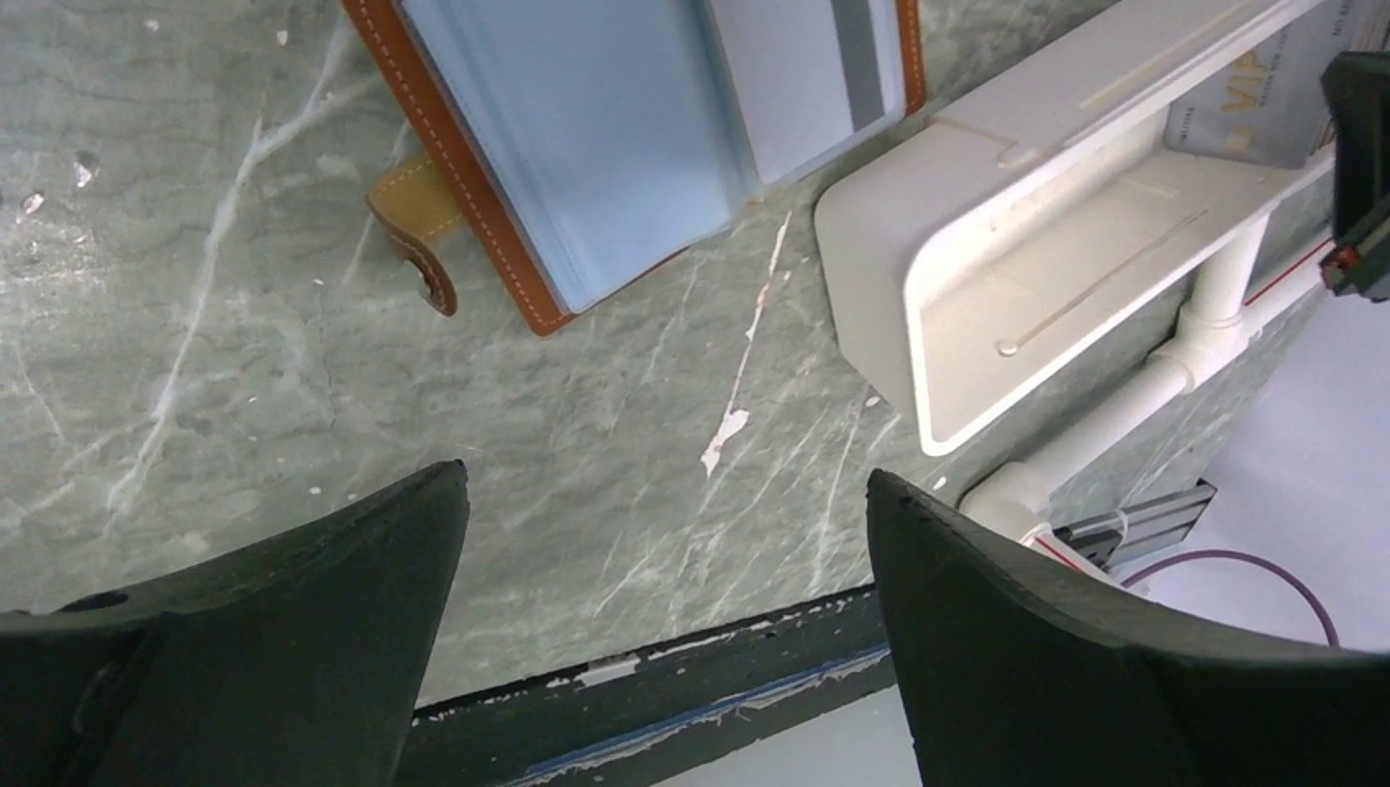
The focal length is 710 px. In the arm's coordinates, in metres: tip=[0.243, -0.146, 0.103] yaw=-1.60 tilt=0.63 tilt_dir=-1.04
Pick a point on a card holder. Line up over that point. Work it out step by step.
Card holder: at (615, 115)
Going straight down, the gripper lands at: (521, 321)
Error right in the image ≈ 0.030 m
Error up in the image ≈ 0.058 m
Image right, in the arm's axes = (cos(yaw), sin(yaw)) = (cos(-1.60), sin(-1.60)) = (-0.029, -1.000)
Image up, in the arm's axes = (-sin(yaw), cos(yaw)) = (1.000, -0.029)
Move = error right × image right + error up × image up = 0.030 × (-0.029, -1.000) + 0.058 × (1.000, -0.029) = (0.057, -0.032) m
New position = tip + move = (0.243, -0.146) + (0.057, -0.032) = (0.300, -0.178) m
Distance to move = √(0.057² + (-0.032)²) = 0.065 m
Lined up before moving (within 0.02 m)? 0.065 ≥ 0.02, so no
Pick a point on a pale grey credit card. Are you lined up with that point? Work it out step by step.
Pale grey credit card: at (1253, 115)
Going straight down, the gripper lands at: (521, 321)
Error right in the image ≈ 0.323 m
Error up in the image ≈ 0.037 m
Image right, in the arm's axes = (cos(yaw), sin(yaw)) = (cos(-1.60), sin(-1.60)) = (-0.029, -1.000)
Image up, in the arm's axes = (-sin(yaw), cos(yaw)) = (1.000, -0.029)
Move = error right × image right + error up × image up = 0.323 × (-0.029, -1.000) + 0.037 × (1.000, -0.029) = (0.028, -0.324) m
New position = tip + move = (0.243, -0.146) + (0.028, -0.324) = (0.271, -0.470) m
Distance to move = √(0.028² + (-0.324)²) = 0.325 m
Lined up (within 0.02 m)? 0.325 ≥ 0.02, so no
